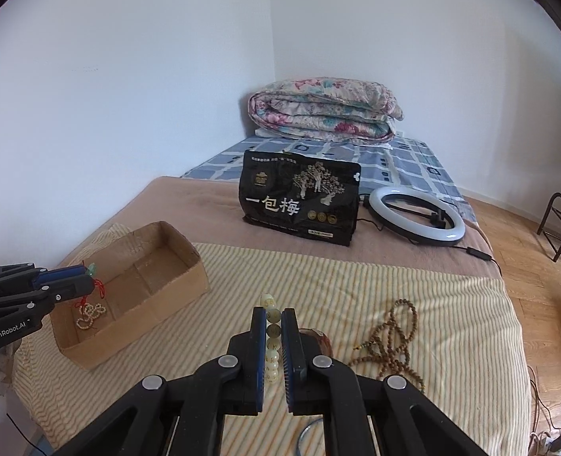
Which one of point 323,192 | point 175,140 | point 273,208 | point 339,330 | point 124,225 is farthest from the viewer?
point 175,140

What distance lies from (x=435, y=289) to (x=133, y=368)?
0.476 meters

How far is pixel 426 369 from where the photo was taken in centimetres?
23.2

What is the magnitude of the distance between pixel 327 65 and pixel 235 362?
65.92 inches

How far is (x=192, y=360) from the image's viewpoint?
26.0 cm

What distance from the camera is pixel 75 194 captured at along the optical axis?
0.455 m

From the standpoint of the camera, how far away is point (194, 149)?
0.898 m

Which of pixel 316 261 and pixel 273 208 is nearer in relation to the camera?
pixel 316 261

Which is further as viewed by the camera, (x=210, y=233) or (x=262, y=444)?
(x=210, y=233)

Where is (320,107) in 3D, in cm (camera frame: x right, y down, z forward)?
(19.6, -57.7, 105.7)

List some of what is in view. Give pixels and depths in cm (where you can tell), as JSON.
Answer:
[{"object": "bracelet", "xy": [272, 331]}, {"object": "box", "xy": [156, 292], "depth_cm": 27.7}, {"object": "bag", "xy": [299, 197], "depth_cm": 45.8}, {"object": "ring light", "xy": [418, 215]}]

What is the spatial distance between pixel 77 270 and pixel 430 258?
536 millimetres

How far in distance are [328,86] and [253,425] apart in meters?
1.195

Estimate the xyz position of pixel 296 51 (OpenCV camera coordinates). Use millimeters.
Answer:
(120, -1167, 1296)

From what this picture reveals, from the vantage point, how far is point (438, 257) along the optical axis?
40.9 centimetres

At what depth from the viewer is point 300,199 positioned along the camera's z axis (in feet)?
1.500

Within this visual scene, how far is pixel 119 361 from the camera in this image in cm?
24.6

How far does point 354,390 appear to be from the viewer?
0.197 feet
